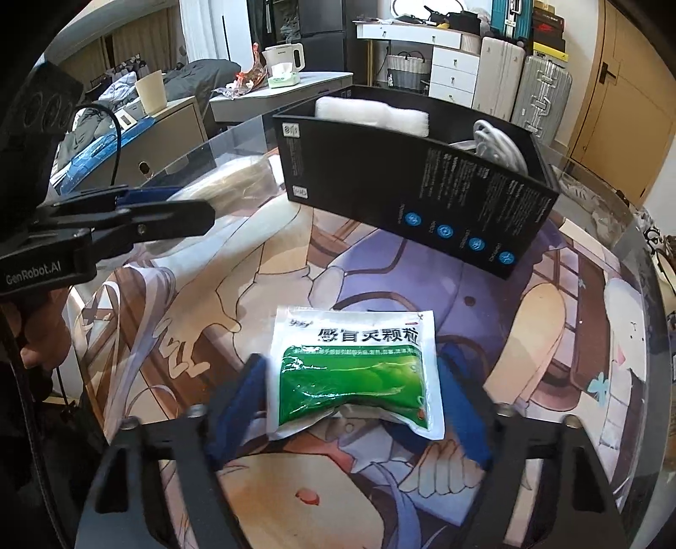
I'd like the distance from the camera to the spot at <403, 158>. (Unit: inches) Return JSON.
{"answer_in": 4.9}

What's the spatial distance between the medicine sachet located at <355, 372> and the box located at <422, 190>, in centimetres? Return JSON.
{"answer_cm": 10.4}

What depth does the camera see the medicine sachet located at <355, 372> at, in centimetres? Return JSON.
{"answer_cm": 10.7}

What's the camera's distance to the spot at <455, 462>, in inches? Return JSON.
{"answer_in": 3.8}

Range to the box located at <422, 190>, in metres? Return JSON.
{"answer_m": 0.136}

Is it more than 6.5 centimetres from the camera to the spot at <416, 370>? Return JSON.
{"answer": true}

